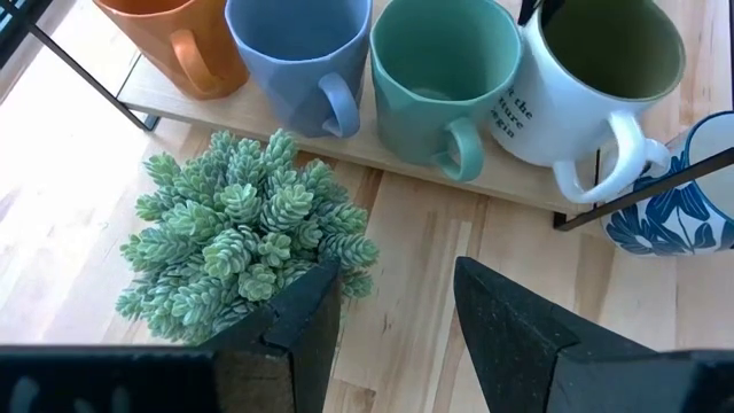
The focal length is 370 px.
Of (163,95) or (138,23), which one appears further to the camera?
(163,95)

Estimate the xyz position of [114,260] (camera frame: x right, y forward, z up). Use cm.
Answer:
(-21.6, 31.1, -4.3)

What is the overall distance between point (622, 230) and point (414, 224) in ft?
0.553

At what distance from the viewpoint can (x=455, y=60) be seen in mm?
272

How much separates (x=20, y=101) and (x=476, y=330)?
0.478m

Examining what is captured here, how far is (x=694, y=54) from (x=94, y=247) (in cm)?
61.4

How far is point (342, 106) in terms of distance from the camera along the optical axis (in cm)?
21.8

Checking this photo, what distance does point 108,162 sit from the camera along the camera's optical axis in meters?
0.341

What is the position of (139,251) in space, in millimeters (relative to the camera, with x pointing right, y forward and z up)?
(-114, 183, -21)

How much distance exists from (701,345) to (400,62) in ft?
1.069

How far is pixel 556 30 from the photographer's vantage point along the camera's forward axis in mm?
243

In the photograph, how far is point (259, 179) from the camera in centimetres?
20.8

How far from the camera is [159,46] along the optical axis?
242mm

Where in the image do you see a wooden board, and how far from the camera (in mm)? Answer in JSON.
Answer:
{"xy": [367, 152], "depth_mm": 297}

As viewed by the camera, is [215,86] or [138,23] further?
[215,86]

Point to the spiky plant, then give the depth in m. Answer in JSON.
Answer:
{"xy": [247, 235], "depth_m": 0.183}

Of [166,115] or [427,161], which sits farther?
[166,115]

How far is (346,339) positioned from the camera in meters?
0.294

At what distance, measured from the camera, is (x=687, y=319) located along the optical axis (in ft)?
0.986
